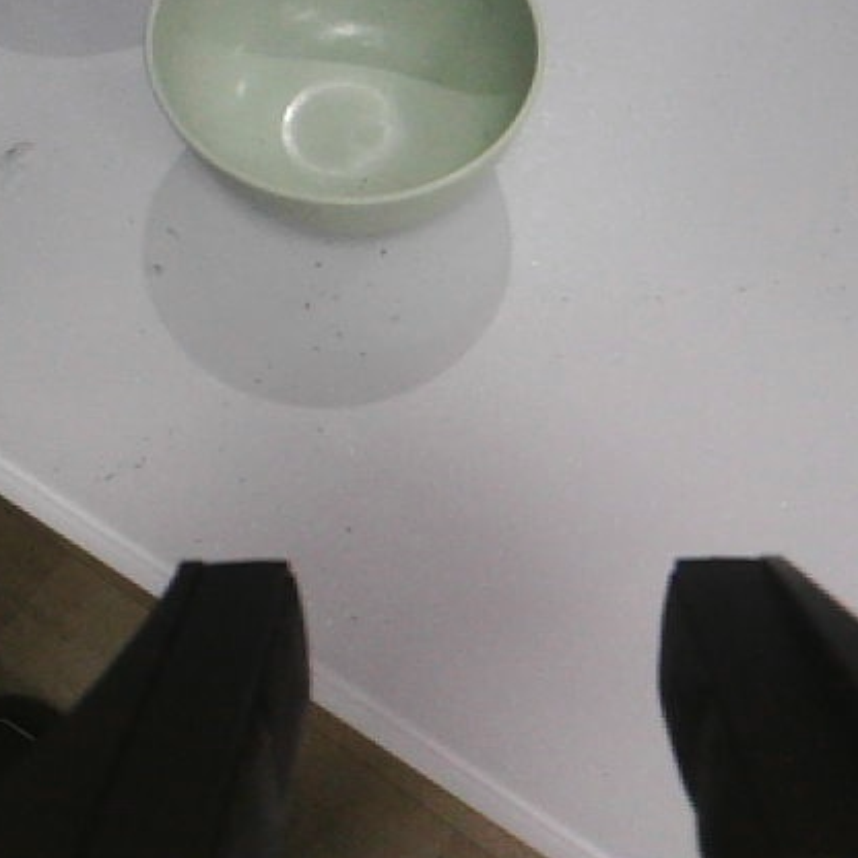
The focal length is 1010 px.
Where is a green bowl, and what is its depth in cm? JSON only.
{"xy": [345, 44], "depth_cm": 40.8}
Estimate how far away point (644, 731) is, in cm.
31.9
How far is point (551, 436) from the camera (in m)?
0.355
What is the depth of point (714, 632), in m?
0.098
